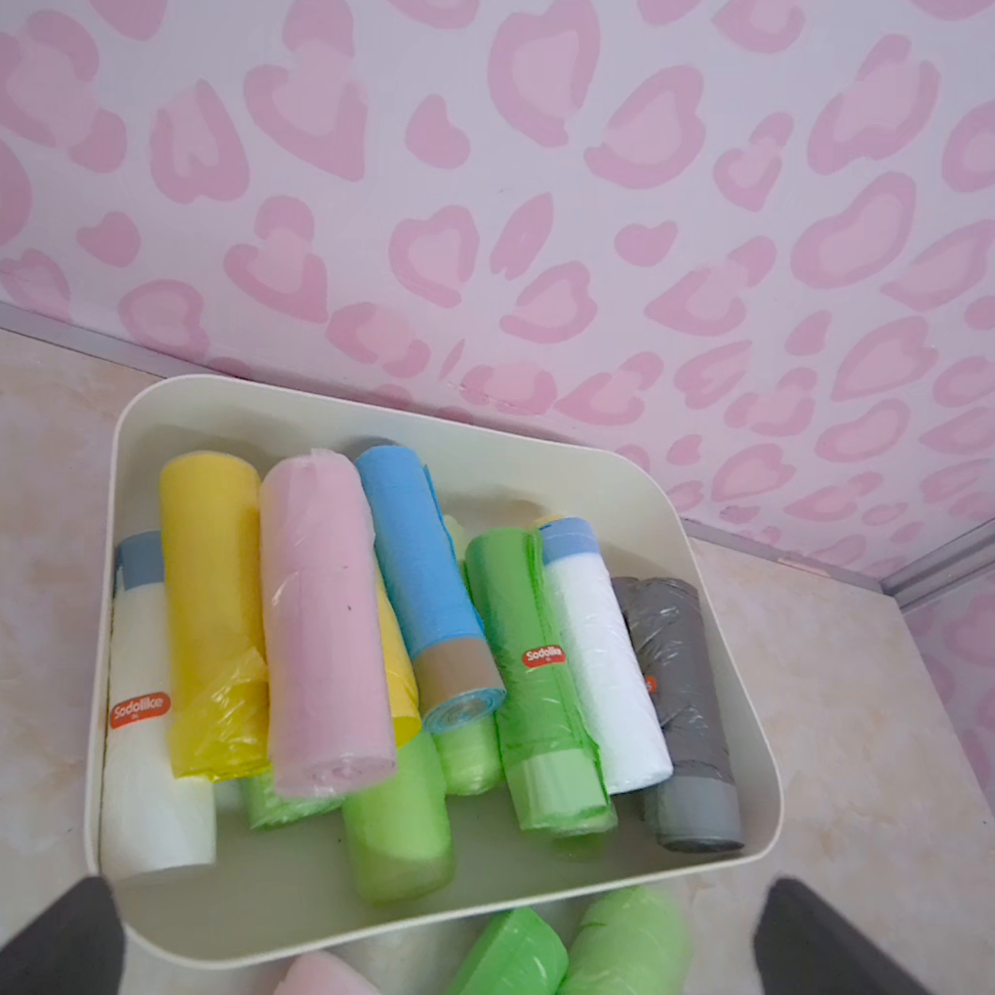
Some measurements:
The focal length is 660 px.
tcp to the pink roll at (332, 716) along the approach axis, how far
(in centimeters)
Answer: 12.1
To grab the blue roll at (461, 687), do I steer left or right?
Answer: right
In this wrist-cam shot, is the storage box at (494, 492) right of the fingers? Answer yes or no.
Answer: yes
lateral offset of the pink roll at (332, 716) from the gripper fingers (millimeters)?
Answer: left by 38
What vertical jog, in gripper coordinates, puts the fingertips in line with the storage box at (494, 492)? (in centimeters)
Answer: down by 9.3
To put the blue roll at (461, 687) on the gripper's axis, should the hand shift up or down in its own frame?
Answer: down
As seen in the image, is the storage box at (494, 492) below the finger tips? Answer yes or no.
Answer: no
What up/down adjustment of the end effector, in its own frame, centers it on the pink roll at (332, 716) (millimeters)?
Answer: down by 71
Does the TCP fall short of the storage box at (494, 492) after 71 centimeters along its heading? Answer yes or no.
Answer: no
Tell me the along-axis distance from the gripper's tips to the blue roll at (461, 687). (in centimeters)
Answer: 17.9
